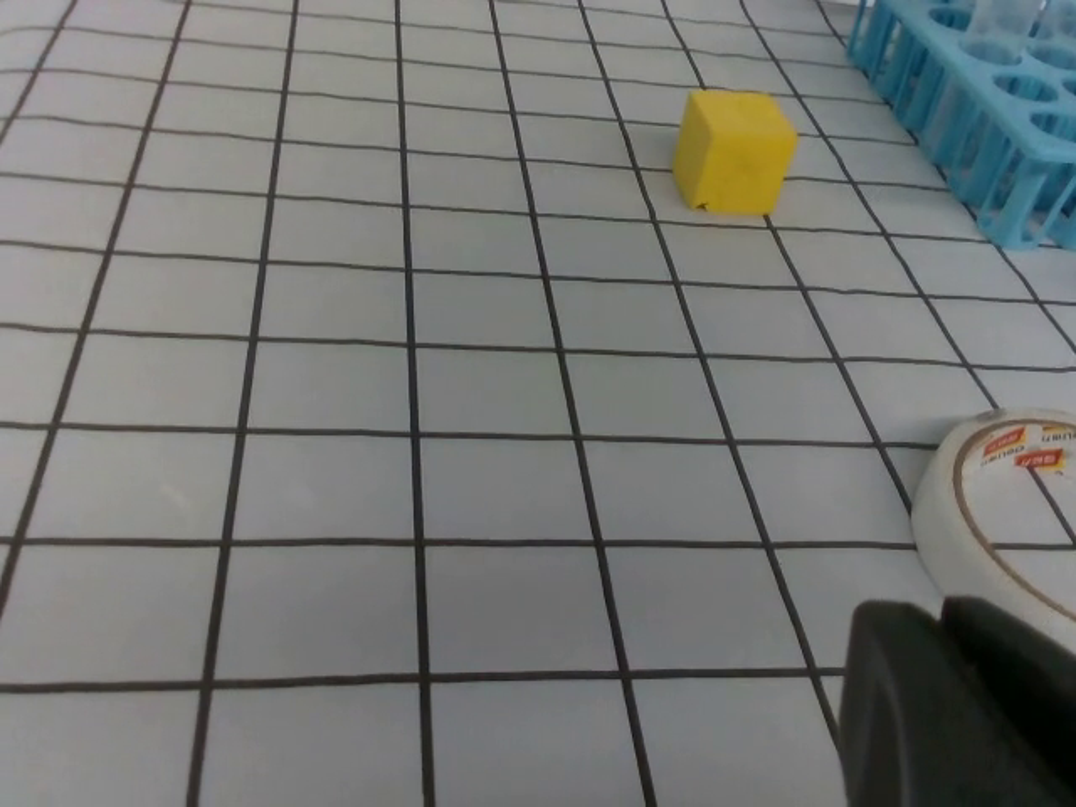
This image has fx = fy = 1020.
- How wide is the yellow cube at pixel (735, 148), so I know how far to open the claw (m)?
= 0.050
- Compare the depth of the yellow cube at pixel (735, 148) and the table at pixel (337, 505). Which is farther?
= yellow cube
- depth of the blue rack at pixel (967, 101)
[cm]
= 46.7
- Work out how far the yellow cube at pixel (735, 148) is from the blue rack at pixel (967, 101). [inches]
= 5.0
